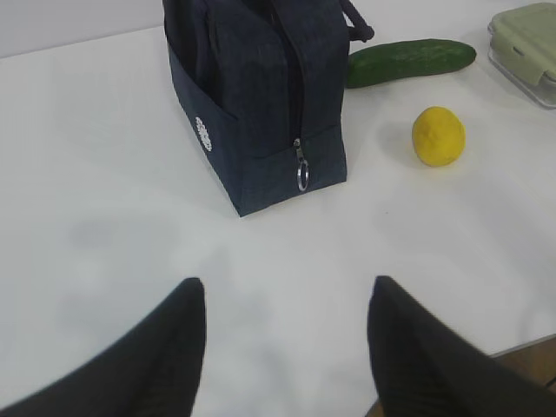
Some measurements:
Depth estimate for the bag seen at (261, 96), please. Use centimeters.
30.9
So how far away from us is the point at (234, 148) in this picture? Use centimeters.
33.9
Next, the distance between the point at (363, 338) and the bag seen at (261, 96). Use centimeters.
20.1
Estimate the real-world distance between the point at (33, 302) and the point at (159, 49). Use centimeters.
36.4
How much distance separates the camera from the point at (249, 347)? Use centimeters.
33.2
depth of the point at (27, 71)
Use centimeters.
55.9
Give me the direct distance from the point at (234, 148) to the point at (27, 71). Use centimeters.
38.4
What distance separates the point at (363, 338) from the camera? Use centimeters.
33.6
